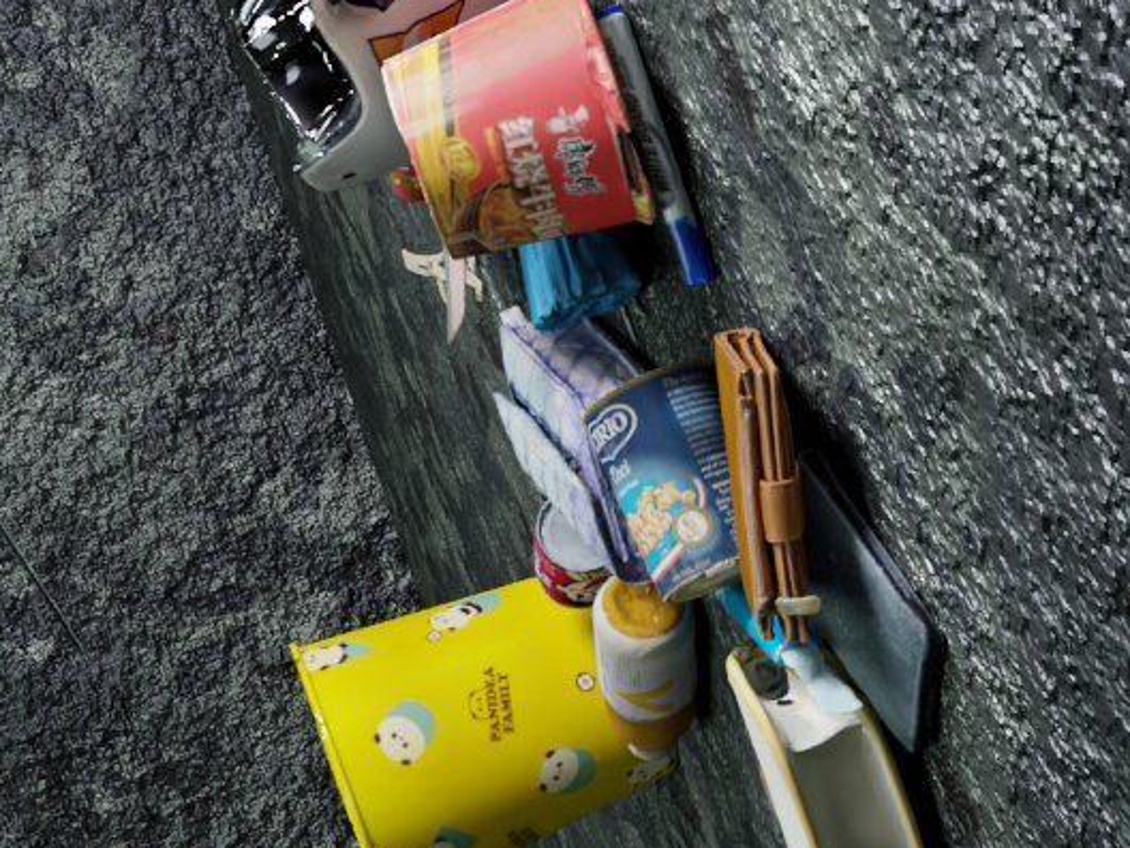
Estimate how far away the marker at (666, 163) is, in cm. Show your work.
Opposite edges: (607, 7), (703, 286)
Real span across the view ~ 14.8 cm
Span in the image = sqrt((703 - 607)**2 + (286 - 7)**2) = 295 px
Focal length ~ 1960 px
Depth = focal length * real span / span in the image = 1960 * 14.8 / 295 = 98.3 cm
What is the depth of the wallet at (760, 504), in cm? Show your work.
Opposite edges: (742, 327), (786, 642)
Real span across the view ~ 14.9 cm
Span in the image = sqrt((786 - 742)**2 + (642 - 327)**2) = 318 px
Depth = focal length * real span / span in the image = 1960 * 14.9 / 318 = 91.8 cm
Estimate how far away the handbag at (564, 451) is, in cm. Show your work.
Opposite edges: (594, 325), (599, 560)
Real span across the view ~ 15.1 cm
Span in the image = sqrt((599 - 594)**2 + (560 - 325)**2) = 235 px
Depth = focal length * real span / span in the image = 1960 * 15.1 / 235 = 125.9 cm
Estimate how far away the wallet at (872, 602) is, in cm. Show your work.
Opposite edges: (802, 451), (921, 750)
Real span across the view ~ 15.0 cm
Span in the image = sqrt((921 - 802)**2 + (750 - 451)**2) = 322 px
Depth = focal length * real span / span in the image = 1960 * 15.0 / 322 = 91.3 cm
